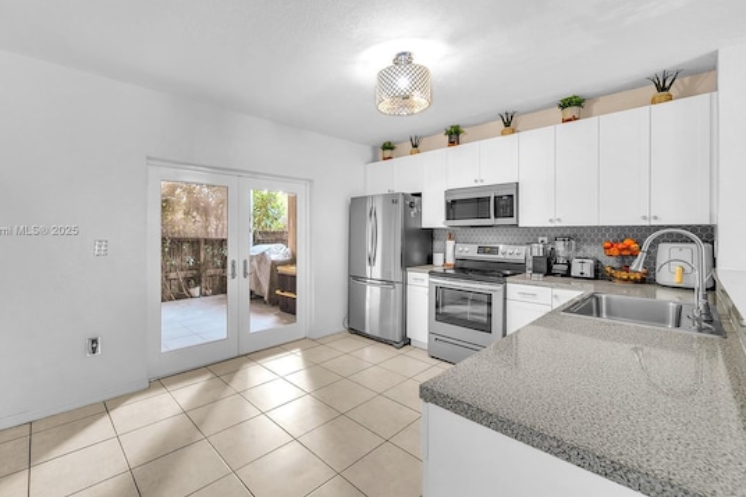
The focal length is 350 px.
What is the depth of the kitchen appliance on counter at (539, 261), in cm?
333.0
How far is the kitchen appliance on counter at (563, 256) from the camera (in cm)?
332.6
